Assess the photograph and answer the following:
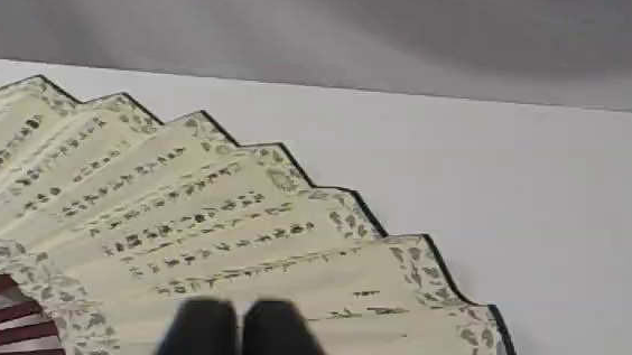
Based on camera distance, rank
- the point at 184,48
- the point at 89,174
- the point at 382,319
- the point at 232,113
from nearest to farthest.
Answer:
the point at 382,319
the point at 89,174
the point at 232,113
the point at 184,48

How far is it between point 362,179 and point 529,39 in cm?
101.3

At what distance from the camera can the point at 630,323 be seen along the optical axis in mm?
492

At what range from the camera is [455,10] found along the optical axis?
1.491 metres

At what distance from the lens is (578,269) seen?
0.527 metres

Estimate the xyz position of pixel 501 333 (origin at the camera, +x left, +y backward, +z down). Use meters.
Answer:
(-0.080, -0.458, 0.067)

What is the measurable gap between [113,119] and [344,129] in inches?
5.56

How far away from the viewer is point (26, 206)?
499 millimetres

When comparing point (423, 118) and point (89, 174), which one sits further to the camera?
point (423, 118)

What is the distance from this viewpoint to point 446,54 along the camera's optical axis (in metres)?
1.526

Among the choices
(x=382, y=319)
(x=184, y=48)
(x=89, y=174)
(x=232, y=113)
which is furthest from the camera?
(x=184, y=48)

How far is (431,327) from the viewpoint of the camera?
0.458m

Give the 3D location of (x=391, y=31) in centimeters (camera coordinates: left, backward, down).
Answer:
(-11.0, -149.9, -21.3)

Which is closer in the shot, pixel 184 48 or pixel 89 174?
pixel 89 174

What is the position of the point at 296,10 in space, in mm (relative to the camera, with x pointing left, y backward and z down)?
(28, -1465, -241)

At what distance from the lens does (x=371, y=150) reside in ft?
1.994

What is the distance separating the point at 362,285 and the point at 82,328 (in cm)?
13.1

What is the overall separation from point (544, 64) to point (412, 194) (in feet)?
3.403

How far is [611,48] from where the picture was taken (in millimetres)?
1547

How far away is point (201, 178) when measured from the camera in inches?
21.39

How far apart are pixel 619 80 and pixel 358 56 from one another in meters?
0.397

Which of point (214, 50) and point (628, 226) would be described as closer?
point (628, 226)

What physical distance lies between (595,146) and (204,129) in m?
0.244
